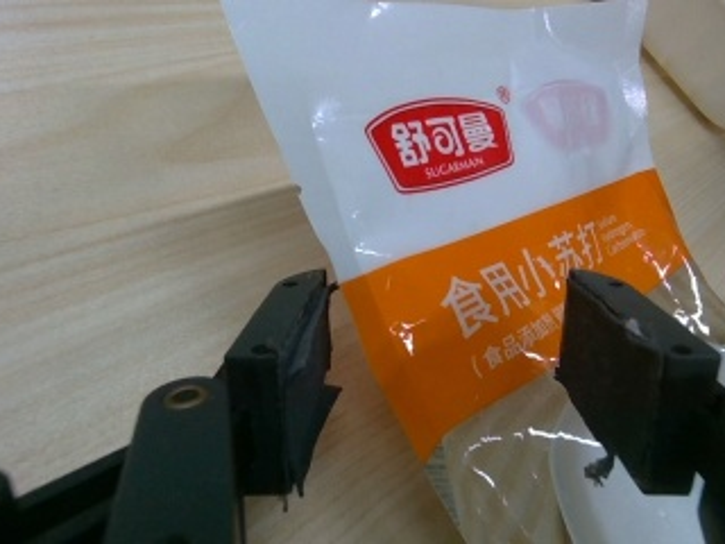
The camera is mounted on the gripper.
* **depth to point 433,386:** 4.1 inches.
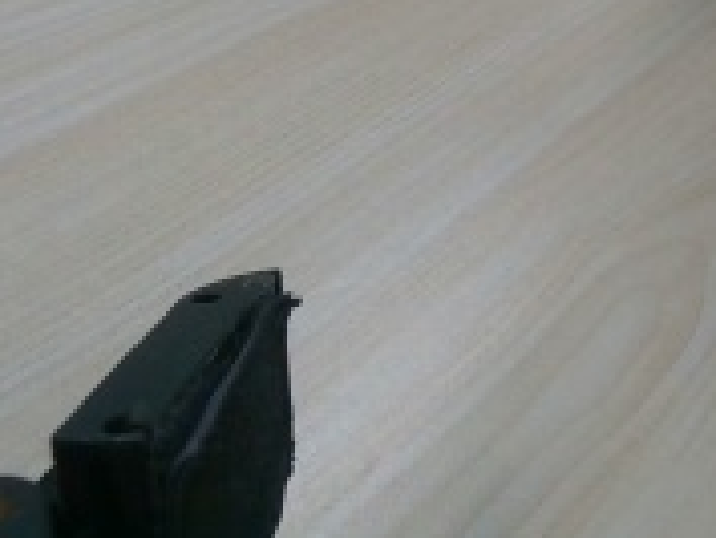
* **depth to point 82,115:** 8.7 inches.
